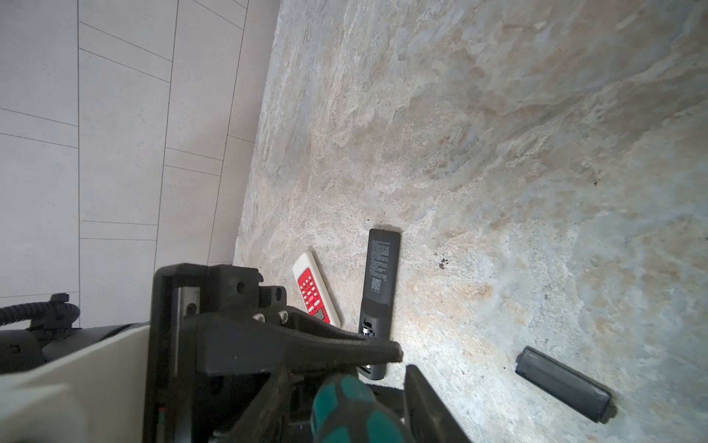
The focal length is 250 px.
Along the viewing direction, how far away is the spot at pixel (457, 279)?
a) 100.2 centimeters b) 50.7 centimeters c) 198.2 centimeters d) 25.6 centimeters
d) 25.6 centimeters
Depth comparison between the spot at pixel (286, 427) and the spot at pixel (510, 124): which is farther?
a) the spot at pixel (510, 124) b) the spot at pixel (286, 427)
a) the spot at pixel (510, 124)
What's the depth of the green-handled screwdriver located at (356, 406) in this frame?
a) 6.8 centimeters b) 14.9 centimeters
a) 6.8 centimeters
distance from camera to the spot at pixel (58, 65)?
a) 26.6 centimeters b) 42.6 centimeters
b) 42.6 centimeters
